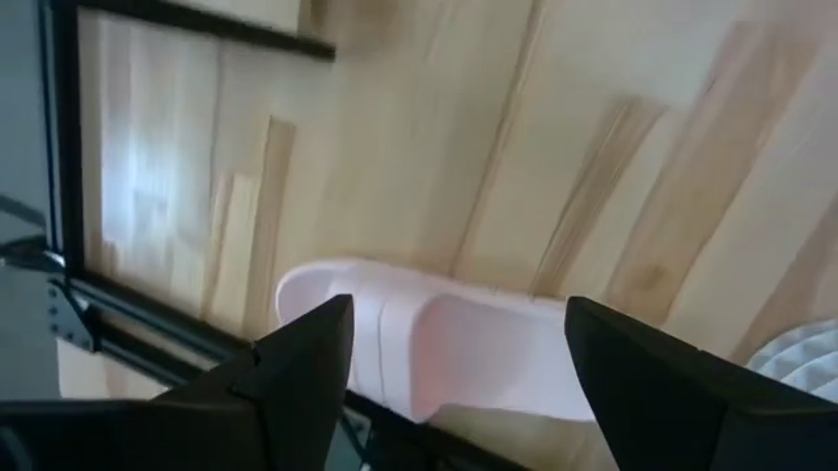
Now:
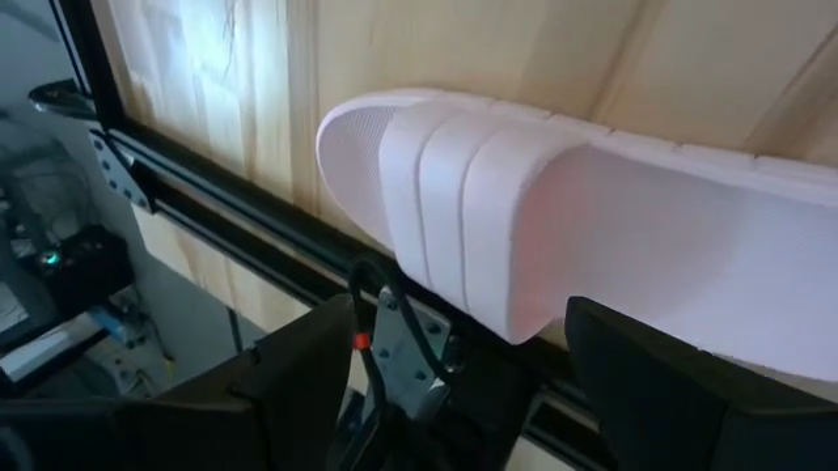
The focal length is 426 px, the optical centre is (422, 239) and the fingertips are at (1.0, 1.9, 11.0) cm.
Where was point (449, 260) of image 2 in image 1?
[372, 369]
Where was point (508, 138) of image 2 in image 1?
[402, 290]
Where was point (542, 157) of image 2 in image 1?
[422, 301]
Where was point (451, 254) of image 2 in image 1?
[373, 365]
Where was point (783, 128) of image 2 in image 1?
[545, 277]
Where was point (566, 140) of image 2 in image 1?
[434, 290]
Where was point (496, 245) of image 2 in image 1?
[401, 356]
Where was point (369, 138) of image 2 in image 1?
[319, 291]
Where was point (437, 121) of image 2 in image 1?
[362, 281]
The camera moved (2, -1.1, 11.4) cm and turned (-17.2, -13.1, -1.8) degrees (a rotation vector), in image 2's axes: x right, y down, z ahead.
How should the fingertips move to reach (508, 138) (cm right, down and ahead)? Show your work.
Match in image 1: (402, 290)
Lens distortion: small, but the parallax is too slight for a reliable depth
Depth ≈ 15.5 cm
Right of the camera = (x - centre x) * depth / focal length = (508 - 422) * 15.5 / 426 = 3.1 cm
Down from the camera = (y - centre y) * depth / focal length = (138 - 239) * 15.5 / 426 = -3.7 cm
From the fingertips = (right, down, depth) - fingertips = (3.1, -3.7, 15.5) - (1.0, 1.9, 11.0) = (2.1, -5.6, 4.5) cm
Between the fingers? no
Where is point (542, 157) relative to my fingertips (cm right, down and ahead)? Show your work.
Match in image 1: (422, 301)
Lens distortion: small, but the parallax is too slight for a reliable depth
Depth ≈ 14.5 cm
Right of the camera = (x - centre x) * depth / focal length = (542 - 422) * 14.5 / 426 = 4.1 cm
Down from the camera = (y - centre y) * depth / focal length = (157 - 239) * 14.5 / 426 = -2.8 cm
From the fingertips = (right, down, depth) - fingertips = (4.1, -2.8, 14.5) - (1.0, 1.9, 11.0) = (3.1, -4.7, 3.5) cm
Between the fingers? no
